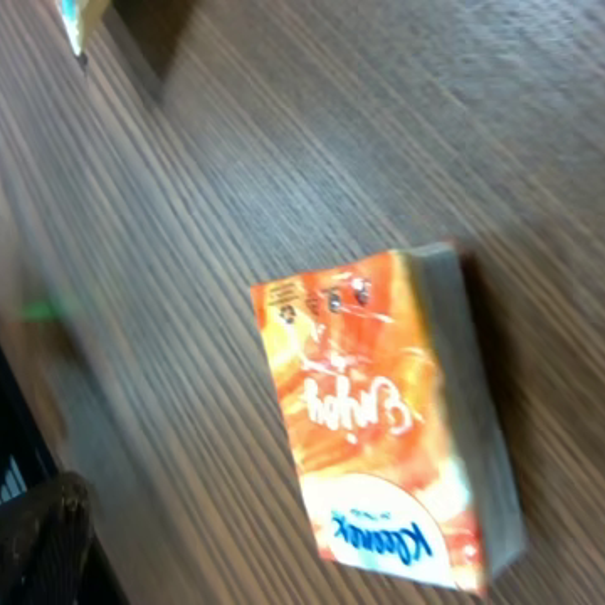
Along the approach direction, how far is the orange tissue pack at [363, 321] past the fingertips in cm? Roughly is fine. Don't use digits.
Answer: Three centimetres.
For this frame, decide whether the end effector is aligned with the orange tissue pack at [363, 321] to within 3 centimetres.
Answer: Yep.
